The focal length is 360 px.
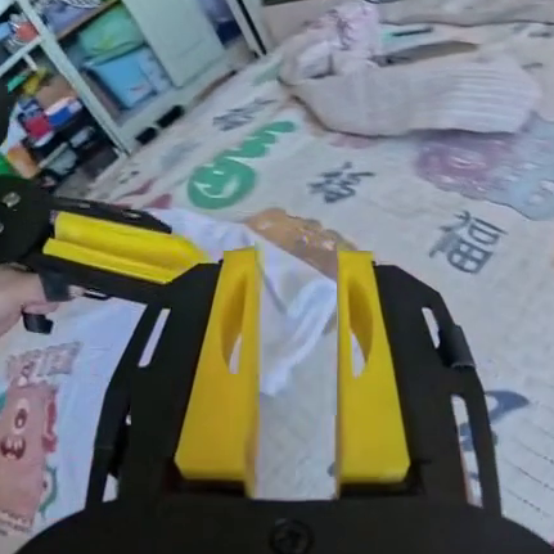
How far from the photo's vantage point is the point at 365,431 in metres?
0.065

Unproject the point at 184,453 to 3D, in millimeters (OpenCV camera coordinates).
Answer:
(-18, 33, 63)

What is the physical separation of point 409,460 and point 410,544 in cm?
1.8

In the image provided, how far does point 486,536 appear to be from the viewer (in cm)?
4.2

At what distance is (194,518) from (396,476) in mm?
36

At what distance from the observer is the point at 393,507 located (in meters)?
0.049

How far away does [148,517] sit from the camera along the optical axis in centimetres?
4.8

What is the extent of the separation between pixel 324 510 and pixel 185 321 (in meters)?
0.055

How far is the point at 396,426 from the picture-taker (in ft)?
0.214

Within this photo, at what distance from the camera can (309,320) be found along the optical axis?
0.779 ft

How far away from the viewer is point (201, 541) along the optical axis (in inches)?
1.78

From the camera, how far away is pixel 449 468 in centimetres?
5.7

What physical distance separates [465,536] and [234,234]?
29.9 centimetres

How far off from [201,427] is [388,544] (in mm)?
40

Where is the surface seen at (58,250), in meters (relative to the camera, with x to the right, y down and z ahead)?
(-0.110, -0.012, 0.162)

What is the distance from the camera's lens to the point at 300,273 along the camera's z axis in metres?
0.264

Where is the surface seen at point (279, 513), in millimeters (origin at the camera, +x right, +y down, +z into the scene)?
(0, 36, 49)

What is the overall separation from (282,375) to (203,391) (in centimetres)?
15.5
